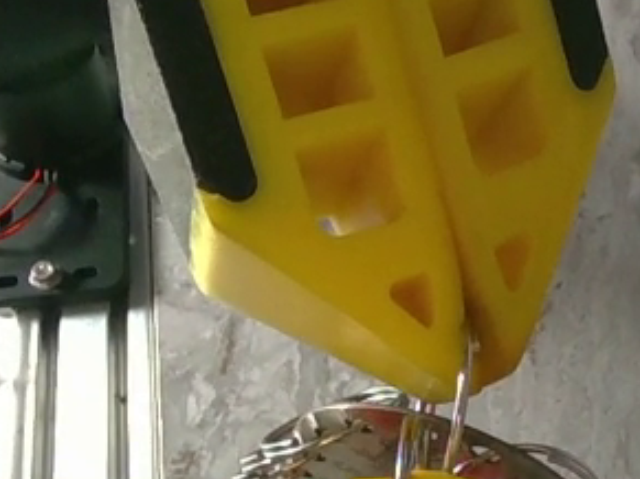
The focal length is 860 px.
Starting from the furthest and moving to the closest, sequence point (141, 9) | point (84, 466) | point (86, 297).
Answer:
point (86, 297) → point (84, 466) → point (141, 9)

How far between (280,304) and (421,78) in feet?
0.097

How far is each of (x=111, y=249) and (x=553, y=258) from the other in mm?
336

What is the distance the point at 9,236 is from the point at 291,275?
0.353 metres

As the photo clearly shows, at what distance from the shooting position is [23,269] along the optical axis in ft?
1.327

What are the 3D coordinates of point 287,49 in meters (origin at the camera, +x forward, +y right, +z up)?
(0.087, -0.003, 0.019)

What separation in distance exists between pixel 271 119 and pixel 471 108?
24 millimetres

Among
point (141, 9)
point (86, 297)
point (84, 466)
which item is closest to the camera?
point (141, 9)

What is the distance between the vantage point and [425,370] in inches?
3.72

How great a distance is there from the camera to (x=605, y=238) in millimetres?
426

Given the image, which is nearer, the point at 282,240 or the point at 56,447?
the point at 282,240

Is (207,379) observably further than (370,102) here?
Yes

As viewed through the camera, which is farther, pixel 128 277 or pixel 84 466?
pixel 128 277

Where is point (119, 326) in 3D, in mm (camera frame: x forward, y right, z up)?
(397, -89, -39)

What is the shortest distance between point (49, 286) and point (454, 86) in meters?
0.337

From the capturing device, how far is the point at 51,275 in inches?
15.61

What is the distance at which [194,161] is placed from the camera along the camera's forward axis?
0.085m

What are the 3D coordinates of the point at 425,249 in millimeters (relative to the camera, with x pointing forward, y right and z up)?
(92, 11, -1)

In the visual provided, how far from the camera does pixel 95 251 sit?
409 millimetres

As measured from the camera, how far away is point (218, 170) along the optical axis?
3.35 inches

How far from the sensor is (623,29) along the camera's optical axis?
0.514 metres

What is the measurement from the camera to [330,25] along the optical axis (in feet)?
0.287
